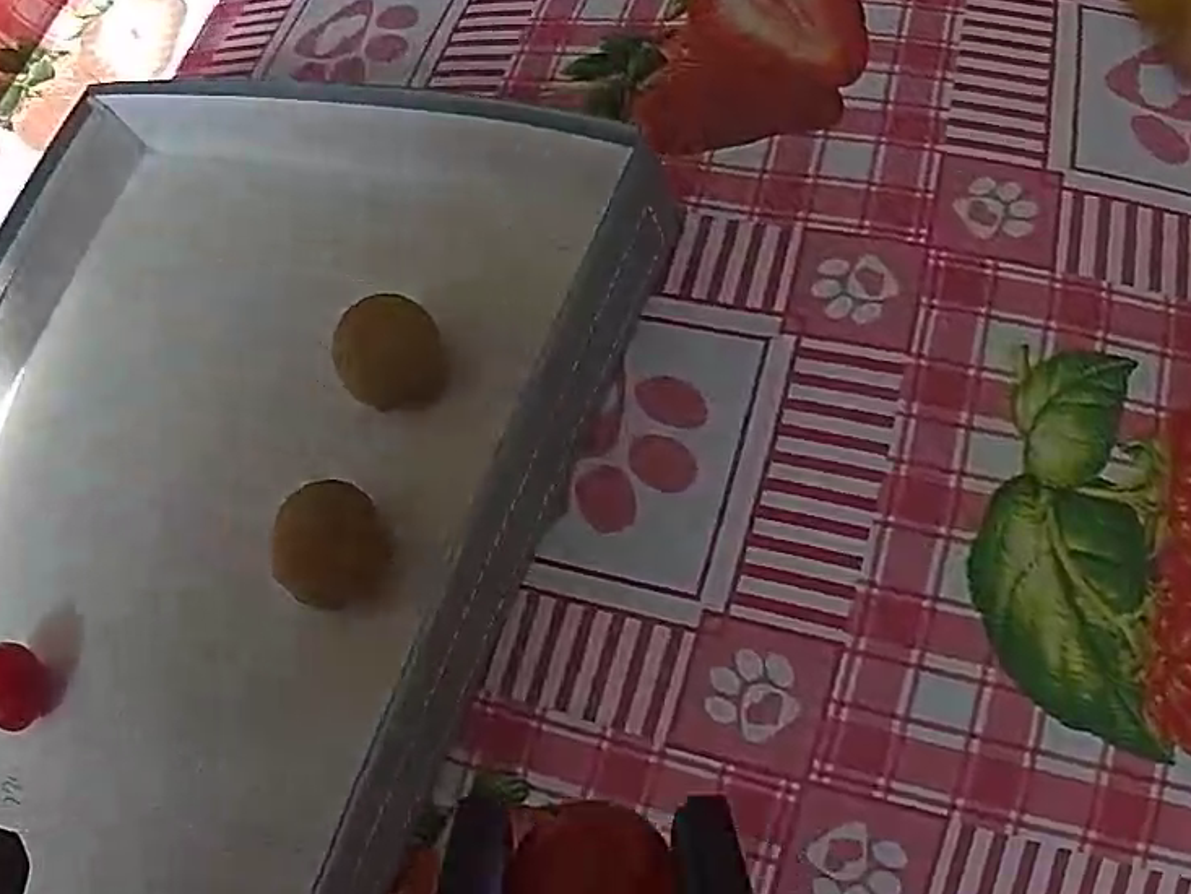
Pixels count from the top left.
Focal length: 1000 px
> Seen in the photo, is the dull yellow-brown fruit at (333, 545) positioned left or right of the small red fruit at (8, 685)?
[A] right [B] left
A
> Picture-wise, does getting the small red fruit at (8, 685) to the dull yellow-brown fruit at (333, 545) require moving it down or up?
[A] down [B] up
B
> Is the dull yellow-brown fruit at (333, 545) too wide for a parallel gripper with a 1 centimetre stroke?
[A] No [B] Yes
B
